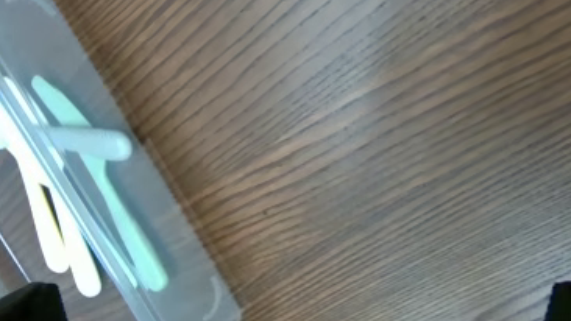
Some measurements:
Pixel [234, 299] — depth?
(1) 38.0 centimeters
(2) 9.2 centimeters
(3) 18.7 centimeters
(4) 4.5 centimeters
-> (1)
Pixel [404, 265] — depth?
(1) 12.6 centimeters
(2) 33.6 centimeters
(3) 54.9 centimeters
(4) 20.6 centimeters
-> (2)
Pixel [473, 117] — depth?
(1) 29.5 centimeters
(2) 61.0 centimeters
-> (1)
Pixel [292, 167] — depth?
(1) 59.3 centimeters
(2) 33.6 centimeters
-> (2)
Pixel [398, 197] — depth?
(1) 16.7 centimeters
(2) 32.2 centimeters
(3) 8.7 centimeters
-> (2)
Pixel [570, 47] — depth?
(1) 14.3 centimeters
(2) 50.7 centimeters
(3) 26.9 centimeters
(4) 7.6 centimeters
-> (3)
